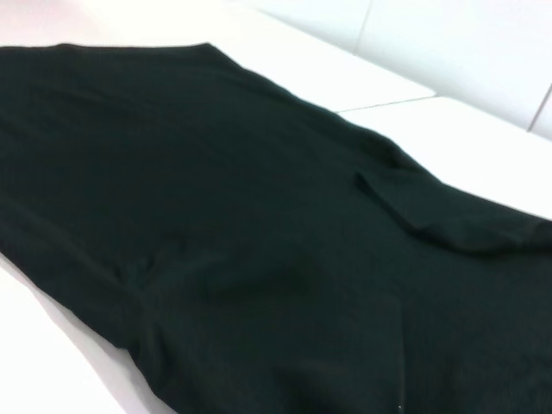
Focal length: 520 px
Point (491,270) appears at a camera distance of 447 mm.
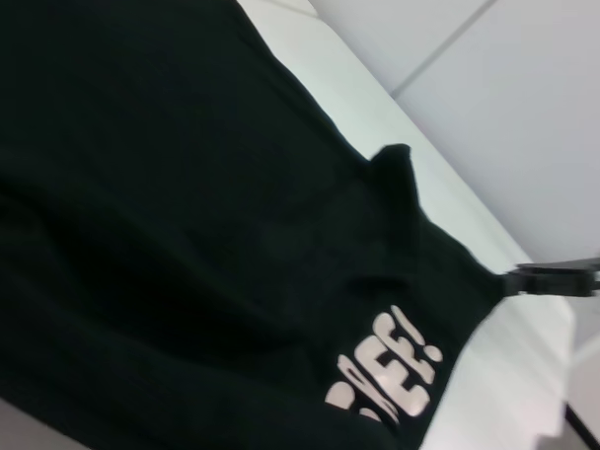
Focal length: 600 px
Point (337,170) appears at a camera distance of 526 mm.
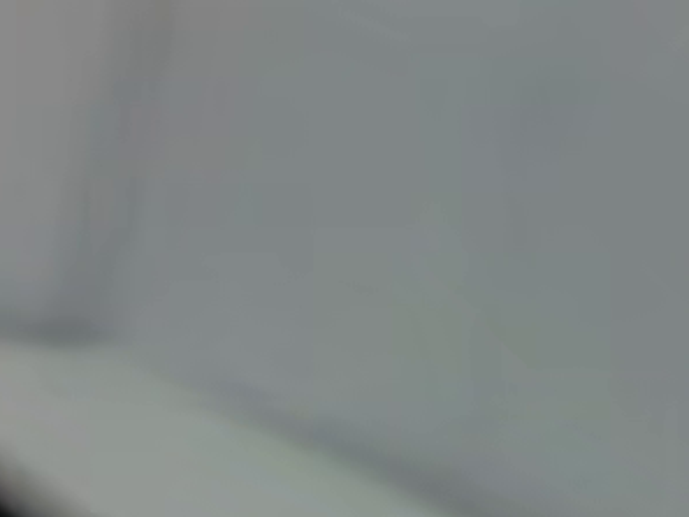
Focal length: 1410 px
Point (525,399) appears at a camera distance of 1012 mm.
